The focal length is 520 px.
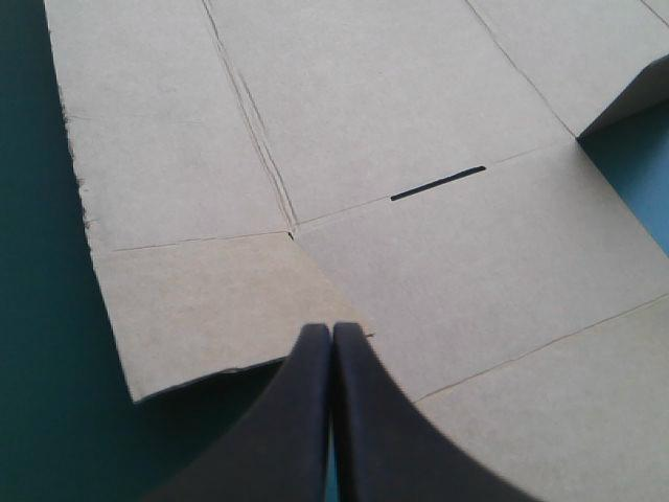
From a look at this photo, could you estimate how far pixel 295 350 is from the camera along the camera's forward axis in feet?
0.329

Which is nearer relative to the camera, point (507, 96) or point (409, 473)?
point (409, 473)

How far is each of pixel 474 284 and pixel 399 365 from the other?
5.6 cm

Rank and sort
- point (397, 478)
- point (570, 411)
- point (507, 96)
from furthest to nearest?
point (507, 96) → point (570, 411) → point (397, 478)

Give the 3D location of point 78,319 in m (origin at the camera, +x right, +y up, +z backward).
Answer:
(-0.121, -0.046, -0.252)

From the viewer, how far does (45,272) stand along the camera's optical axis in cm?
26.4

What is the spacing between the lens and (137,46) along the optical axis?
1.104 ft

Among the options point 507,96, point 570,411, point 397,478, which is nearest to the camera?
point 397,478

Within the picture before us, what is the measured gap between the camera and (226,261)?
255 millimetres

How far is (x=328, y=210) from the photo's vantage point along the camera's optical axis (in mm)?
280

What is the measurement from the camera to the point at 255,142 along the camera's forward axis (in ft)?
0.989

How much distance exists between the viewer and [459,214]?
278 mm

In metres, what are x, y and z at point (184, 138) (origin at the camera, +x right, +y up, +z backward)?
(-0.085, 0.051, -0.302)

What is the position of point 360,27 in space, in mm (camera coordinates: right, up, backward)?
(20, 131, -345)

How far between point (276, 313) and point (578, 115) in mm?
215

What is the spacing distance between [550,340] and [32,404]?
23.9cm

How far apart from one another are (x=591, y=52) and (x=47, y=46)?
34.9cm

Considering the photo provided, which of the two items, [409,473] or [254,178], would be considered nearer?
[409,473]

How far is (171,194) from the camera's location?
11.22 inches

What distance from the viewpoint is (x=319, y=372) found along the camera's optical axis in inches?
3.62

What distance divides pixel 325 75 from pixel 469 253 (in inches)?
5.69

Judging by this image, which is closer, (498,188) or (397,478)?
(397,478)

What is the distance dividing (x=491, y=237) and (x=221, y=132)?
0.164 metres
